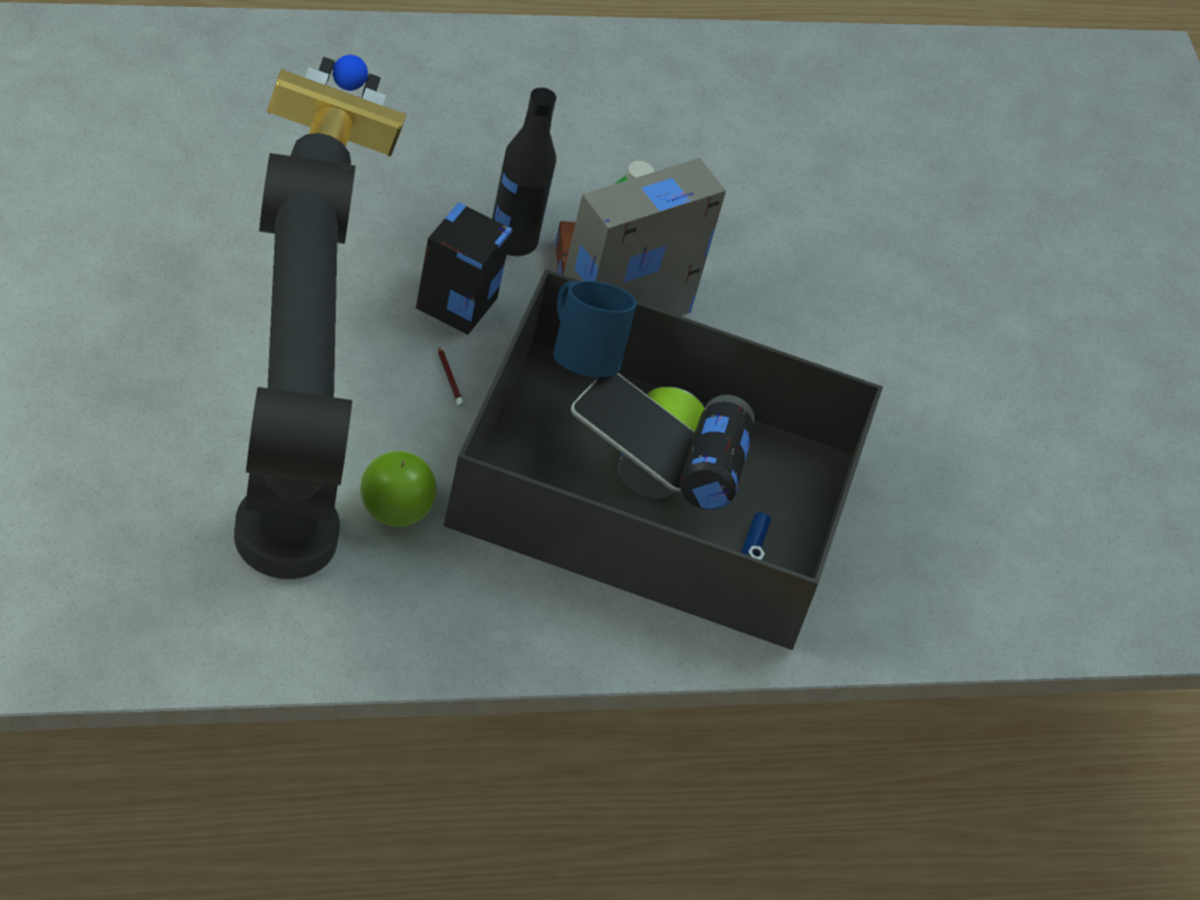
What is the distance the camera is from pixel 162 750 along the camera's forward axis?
351.0cm

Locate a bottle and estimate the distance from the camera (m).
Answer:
(527, 175), 3.137 m

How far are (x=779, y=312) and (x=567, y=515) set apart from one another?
0.501 m

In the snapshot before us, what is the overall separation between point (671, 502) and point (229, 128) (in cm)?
73.6

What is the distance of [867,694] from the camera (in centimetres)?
293.6

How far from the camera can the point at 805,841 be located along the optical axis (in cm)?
358.9

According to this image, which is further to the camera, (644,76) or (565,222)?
(644,76)

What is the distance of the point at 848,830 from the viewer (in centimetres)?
361.1

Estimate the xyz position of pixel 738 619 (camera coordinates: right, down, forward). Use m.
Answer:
(0.148, 0.181, 2.926)

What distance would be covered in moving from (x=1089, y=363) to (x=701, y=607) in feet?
2.160

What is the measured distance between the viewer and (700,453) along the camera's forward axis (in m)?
2.875

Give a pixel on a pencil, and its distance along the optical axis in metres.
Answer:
(450, 377), 3.091 metres

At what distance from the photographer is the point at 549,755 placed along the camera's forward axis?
360.6 centimetres

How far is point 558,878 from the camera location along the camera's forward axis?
3489 millimetres

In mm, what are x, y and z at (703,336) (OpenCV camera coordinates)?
(116, -127, 3062)

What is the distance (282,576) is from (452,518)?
0.199 m

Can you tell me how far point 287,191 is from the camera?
2.841 metres

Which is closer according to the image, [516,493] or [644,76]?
[516,493]

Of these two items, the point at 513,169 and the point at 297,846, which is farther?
the point at 297,846
